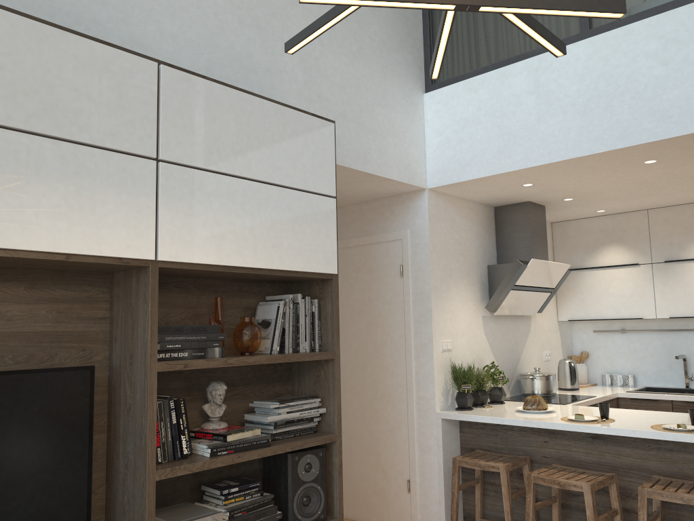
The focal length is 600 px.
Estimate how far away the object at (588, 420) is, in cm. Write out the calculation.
Opposite edges: (560, 420), (615, 420)
Physical size ≈ 32.7 cm
Size in pixels = 615 - 560 = 55 px
Distance from the camera = focal length * physical size / size in pixels = 600 * 32.7 / 55 = 356.7 cm
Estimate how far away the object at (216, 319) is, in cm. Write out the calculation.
Opposite edges: (221, 297), (222, 347)
Physical size ≈ 22.7 cm
Size in pixels = sqrt((222 - 221)^2 + (347 - 297)^2) = 50 px
Distance from the camera = focal length * physical size / size in pixels = 600 * 22.7 / 50 = 272.4 cm
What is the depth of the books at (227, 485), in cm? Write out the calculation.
Opposite edges: (204, 491), (259, 481)
Physical size ≈ 24.8 cm
Size in pixels = sqrt((259 - 204)^2 + (491 - 481)^2) = 56 px
Distance from the camera = focal length * physical size / size in pixels = 600 * 24.8 / 56 = 265.7 cm
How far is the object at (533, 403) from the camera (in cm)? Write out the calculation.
Opposite edges: (522, 406), (547, 406)
Physical size ≈ 16.6 cm
Size in pixels = 547 - 522 = 25 px
Distance from the camera = focal length * physical size / size in pixels = 600 * 16.6 / 25 = 398.4 cm
